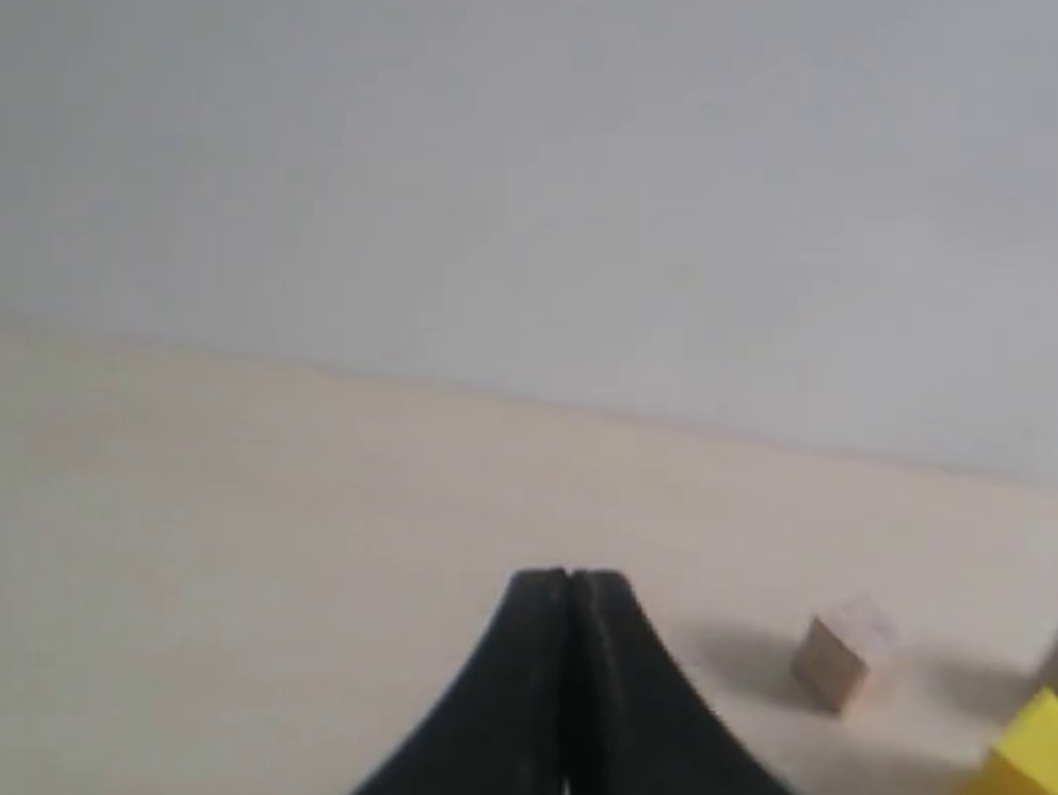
the smallest cube at pixel (849, 655) camera distance	49.5 cm
width of the smallest cube at pixel (849, 655)	5.5 cm
